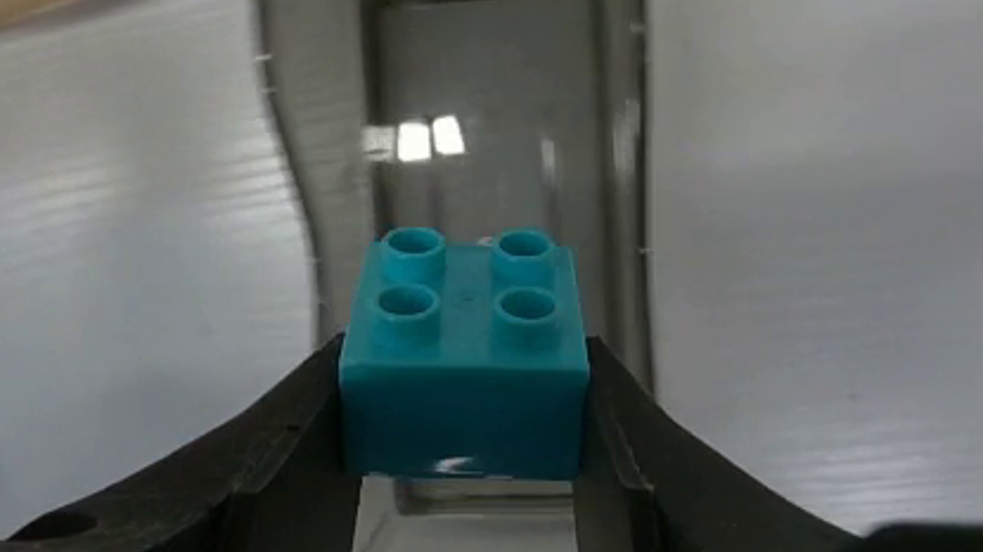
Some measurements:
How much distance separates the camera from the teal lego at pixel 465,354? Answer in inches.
4.8 inches
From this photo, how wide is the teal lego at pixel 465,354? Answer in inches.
1.3 inches
